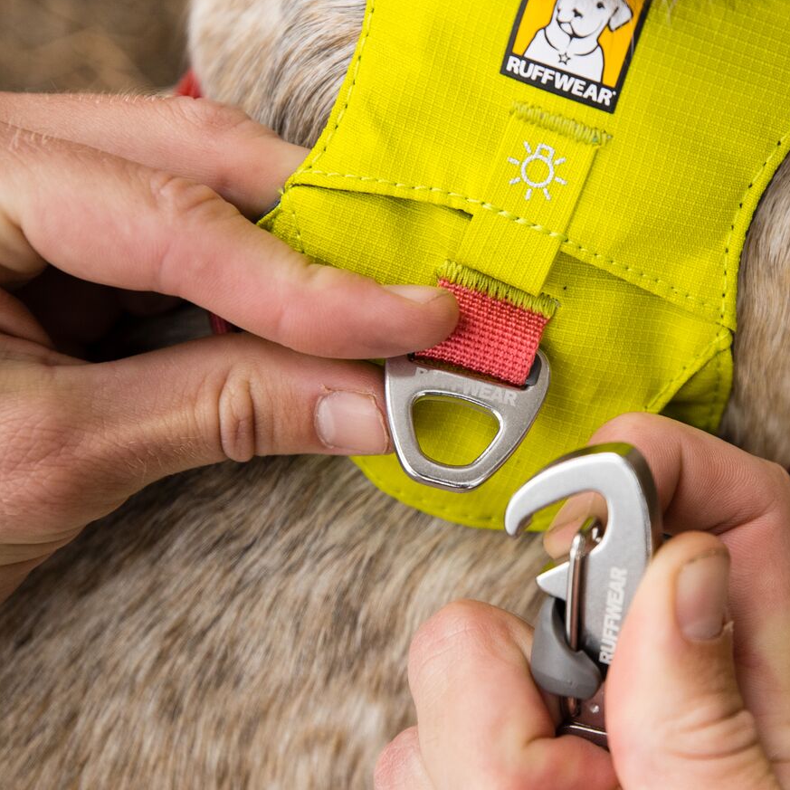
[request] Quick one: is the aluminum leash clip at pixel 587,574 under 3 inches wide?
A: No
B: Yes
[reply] B
